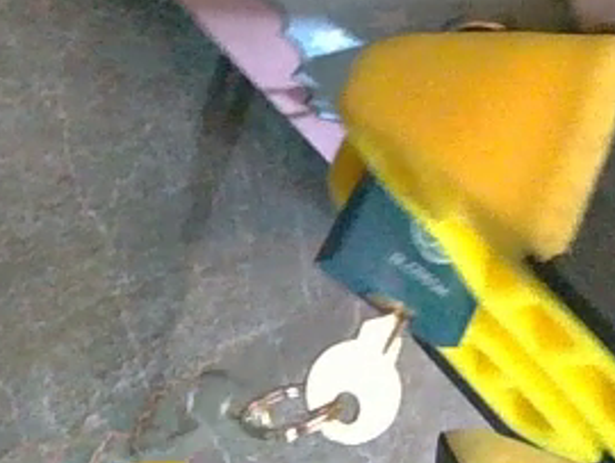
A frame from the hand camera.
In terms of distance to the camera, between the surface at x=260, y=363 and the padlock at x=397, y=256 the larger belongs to the surface at x=260, y=363.
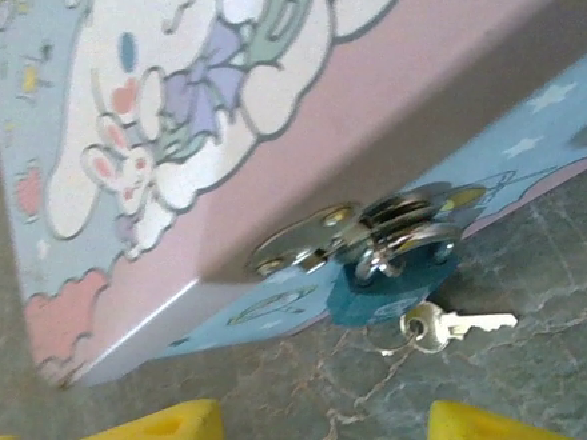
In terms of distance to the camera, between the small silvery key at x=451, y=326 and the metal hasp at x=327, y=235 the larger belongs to the small silvery key.
